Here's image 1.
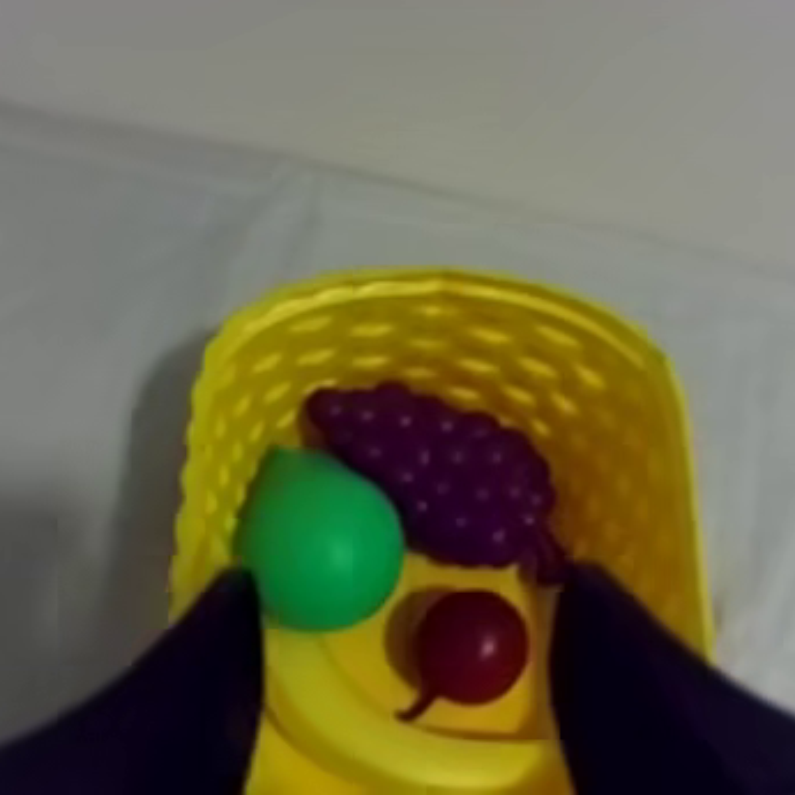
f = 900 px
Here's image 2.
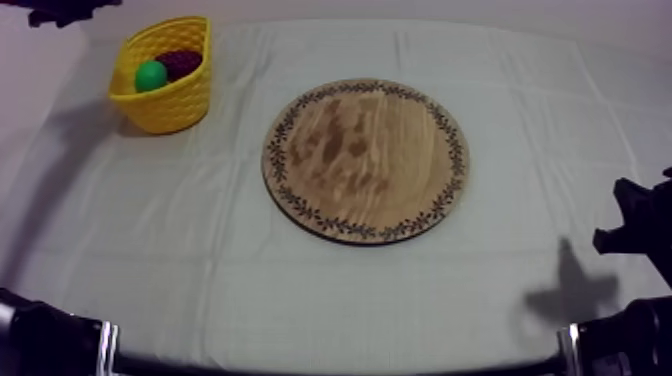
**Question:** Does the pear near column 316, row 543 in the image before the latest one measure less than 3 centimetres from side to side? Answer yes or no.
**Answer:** no

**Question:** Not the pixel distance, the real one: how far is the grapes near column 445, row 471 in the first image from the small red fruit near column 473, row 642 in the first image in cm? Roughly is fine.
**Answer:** approx. 8 centimetres

